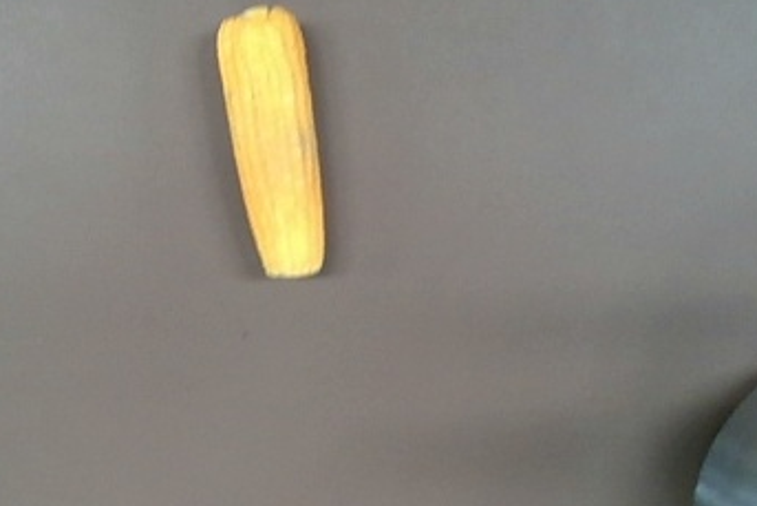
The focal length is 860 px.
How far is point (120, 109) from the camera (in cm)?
52.4
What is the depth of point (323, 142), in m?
0.526
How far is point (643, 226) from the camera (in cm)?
53.5
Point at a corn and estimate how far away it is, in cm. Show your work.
Pixel: (261, 40)
Endpoints: (255, 7), (290, 277)
Apparent size = √((290 − 255)² + (277 − 7)²) = 272 px
Actual size ≈ 15.3 cm
Distance from the camera = focal length × actual size ÷ apparent size = 860 × 15.3 ÷ 272 = 48.4 cm
